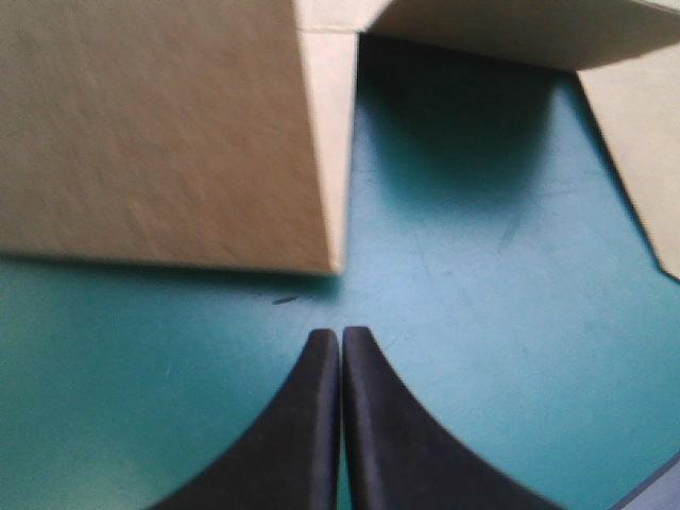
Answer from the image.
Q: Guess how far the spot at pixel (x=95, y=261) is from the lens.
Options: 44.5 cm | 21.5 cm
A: 21.5 cm
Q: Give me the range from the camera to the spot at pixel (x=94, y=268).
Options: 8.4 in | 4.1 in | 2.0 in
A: 8.4 in
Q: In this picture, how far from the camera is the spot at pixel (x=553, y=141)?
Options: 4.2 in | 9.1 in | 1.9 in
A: 9.1 in
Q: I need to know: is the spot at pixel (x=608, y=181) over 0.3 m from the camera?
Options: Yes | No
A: No
